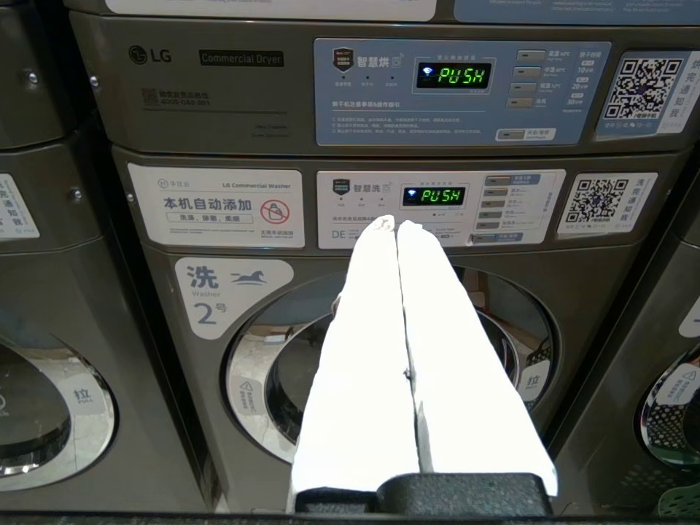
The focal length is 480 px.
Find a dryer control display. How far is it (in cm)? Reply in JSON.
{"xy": [407, 92], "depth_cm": 46.4}
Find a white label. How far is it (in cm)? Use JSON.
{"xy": [210, 206], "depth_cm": 54.2}
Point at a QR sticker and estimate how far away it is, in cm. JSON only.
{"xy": [647, 75], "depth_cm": 47.8}
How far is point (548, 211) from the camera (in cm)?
57.1
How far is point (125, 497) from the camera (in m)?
0.967
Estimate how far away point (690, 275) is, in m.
0.651
